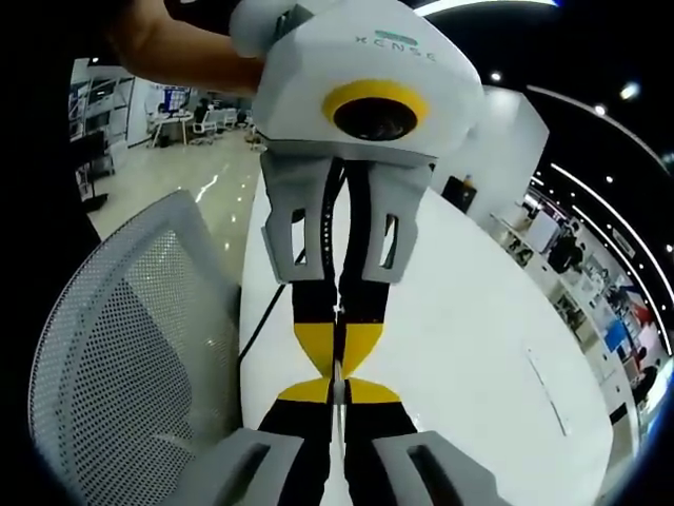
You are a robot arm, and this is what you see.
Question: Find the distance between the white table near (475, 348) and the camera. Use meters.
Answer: approx. 0.346 meters

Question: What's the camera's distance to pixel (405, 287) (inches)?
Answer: approx. 16.9 inches

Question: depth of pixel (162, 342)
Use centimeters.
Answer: approx. 15.0 centimeters

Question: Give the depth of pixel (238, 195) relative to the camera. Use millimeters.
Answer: approx. 2405 millimeters

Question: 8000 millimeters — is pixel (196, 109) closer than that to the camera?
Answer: yep

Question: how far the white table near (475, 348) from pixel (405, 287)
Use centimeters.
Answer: approx. 18.9 centimeters

